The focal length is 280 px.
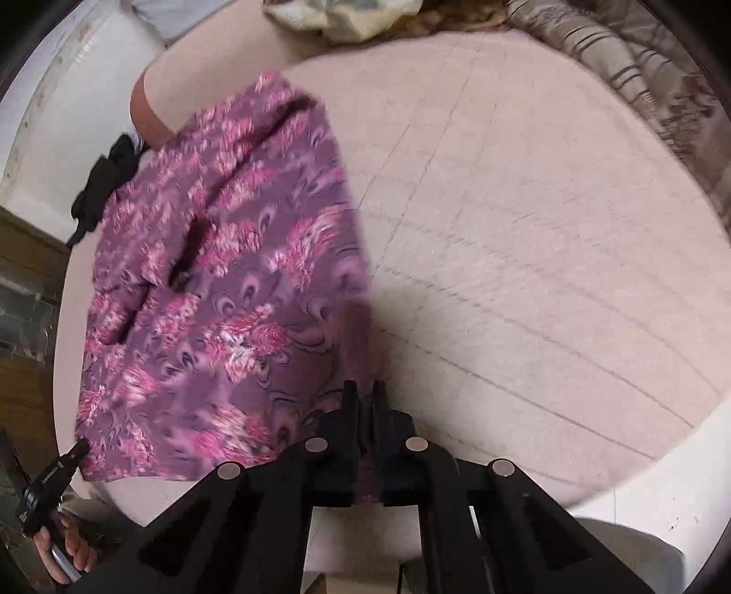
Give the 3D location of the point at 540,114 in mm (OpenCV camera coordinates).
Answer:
(155, -173, 161)

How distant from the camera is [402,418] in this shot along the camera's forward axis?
0.300 feet

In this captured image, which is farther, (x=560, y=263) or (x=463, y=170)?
(x=463, y=170)

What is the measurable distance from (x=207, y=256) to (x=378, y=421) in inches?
8.65

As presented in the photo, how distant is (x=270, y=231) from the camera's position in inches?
8.06

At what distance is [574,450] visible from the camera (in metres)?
0.101

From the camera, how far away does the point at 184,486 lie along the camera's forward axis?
16.3 cm

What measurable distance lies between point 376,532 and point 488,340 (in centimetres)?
12.3

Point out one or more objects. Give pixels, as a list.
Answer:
- striped blanket [640,68]

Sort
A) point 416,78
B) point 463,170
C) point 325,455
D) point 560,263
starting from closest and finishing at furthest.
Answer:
1. point 325,455
2. point 560,263
3. point 463,170
4. point 416,78

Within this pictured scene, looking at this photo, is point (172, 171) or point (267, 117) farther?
point (172, 171)

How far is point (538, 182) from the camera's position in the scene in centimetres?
14.6

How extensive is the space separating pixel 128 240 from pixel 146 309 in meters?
0.186

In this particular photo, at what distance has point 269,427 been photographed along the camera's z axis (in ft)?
0.491

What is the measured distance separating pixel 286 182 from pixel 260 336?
0.441 ft

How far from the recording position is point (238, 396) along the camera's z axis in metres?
0.165

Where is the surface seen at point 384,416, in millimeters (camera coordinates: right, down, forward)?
(8, 35, 92)

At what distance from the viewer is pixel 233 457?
0.501 feet
